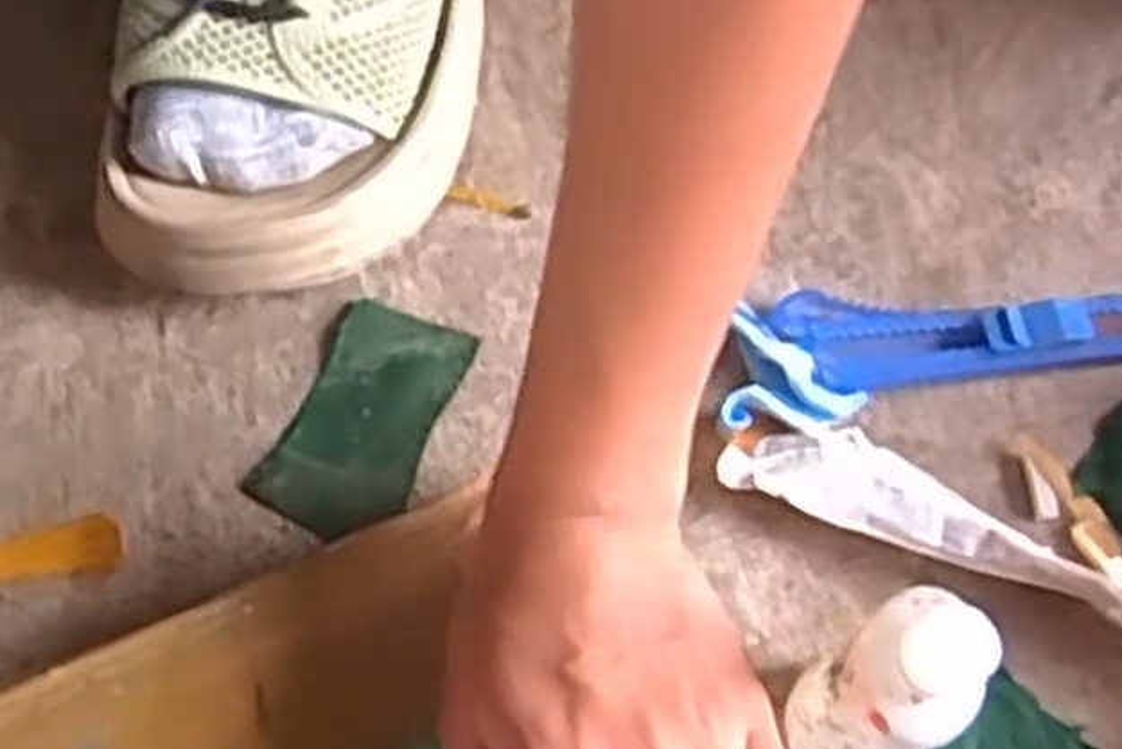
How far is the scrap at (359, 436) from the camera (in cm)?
43.1
